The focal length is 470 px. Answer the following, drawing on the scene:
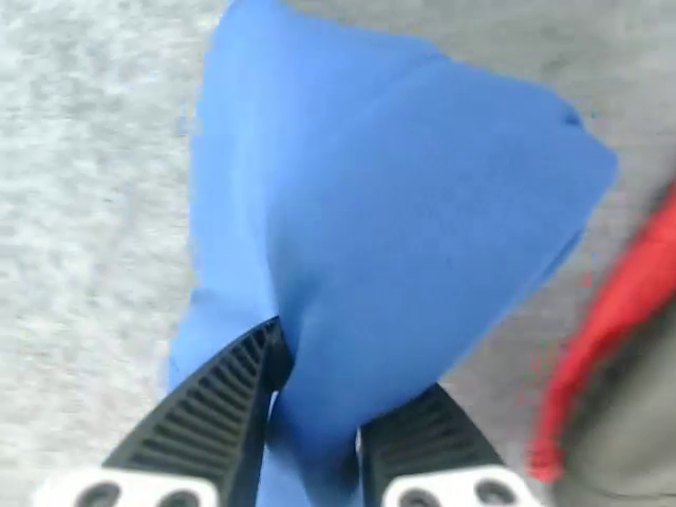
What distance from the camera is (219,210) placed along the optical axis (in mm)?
184

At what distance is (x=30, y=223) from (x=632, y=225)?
26.2 cm

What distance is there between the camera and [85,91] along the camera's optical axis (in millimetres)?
195

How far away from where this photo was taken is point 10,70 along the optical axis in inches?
7.63

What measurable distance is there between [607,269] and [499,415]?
8.5cm

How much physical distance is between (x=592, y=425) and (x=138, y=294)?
0.697 ft

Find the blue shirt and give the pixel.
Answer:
(401, 243)

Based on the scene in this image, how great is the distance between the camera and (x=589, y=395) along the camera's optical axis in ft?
0.724

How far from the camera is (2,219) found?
0.687ft

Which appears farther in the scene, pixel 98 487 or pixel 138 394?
pixel 138 394

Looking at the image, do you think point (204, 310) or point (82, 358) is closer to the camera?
point (204, 310)

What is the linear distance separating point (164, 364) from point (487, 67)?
0.193 metres

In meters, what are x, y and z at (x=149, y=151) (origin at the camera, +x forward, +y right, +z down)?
(0.201, -0.084, -0.043)

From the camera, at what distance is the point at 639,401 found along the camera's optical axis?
20.2 centimetres

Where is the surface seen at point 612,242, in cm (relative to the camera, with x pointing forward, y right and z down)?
(20.8, 11.4, -0.5)

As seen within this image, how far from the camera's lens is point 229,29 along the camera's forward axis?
18.1cm

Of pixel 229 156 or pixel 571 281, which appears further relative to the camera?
pixel 571 281

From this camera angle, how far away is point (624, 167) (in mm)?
200
